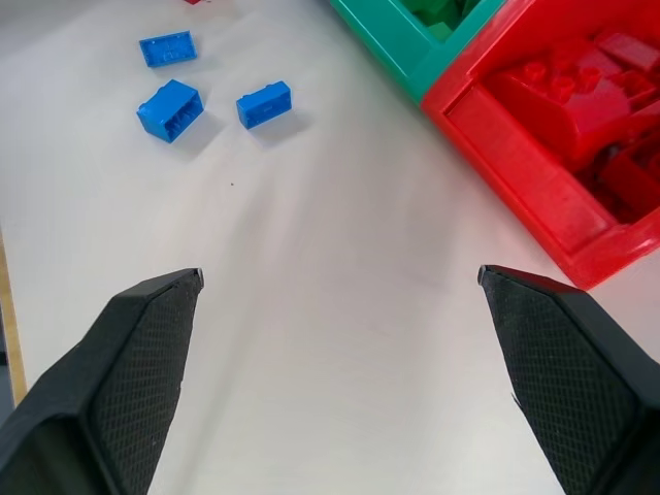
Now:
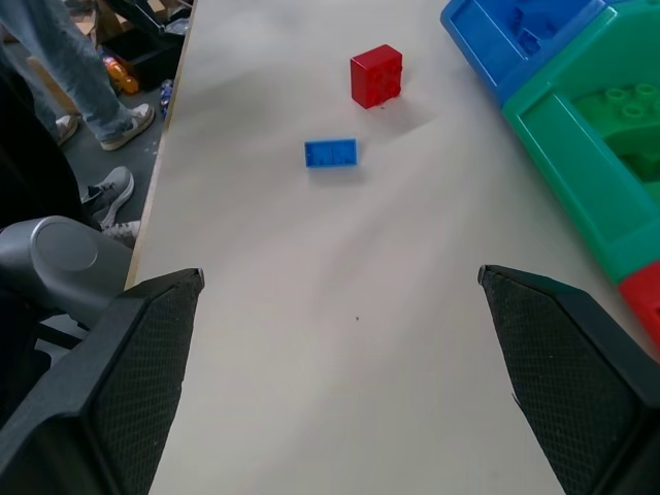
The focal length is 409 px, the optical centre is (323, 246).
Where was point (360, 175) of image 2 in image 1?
[202, 68]
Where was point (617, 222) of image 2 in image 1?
[412, 56]
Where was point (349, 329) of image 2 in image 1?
[227, 197]
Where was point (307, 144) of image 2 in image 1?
[141, 43]
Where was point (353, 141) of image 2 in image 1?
[186, 34]
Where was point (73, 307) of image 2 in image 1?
out of view
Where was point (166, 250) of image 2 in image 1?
[20, 171]
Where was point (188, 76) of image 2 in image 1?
out of view
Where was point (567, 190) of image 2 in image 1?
[375, 41]
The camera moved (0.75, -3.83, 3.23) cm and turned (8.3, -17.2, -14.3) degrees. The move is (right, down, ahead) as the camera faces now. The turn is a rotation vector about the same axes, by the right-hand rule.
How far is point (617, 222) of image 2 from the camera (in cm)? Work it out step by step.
Match in image 1: (412, 56)
Lens distortion: small
Corrected for the turn = (412, 56) rotated by (-8.3, 17.2, 14.3) degrees = (587, 149)
Parallax in y = 149 - 222 = -73 px
Pixels from centre = 149 - 246 = -97 px
Depth = (focal length * move down - pixels from centre * move ahead) / parallax = (409 * (-3.83) - (-97) * 3.23) / (-73) = (-1566.47 - (-313.31)) / (-73) = -1253.16 / (-73) = 17.2 cm
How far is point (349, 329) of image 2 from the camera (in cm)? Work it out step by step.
Match in image 1: (227, 197)
Lens distortion: small
Corrected for the turn = (227, 197) rotated by (-8.3, 17.2, 14.3) degrees = (358, 250)
Parallax in y = 250 - 329 = -79 px
Pixels from centre = 250 - 246 = 4 px
Depth = (focal length * move down - pixels from centre * move ahead) / parallax = (409 * (-3.83) - 4 * 3.23) / (-79) = (-1566.47 - 12.92) / (-79) = -1579.39 / (-79) = 20.0 cm
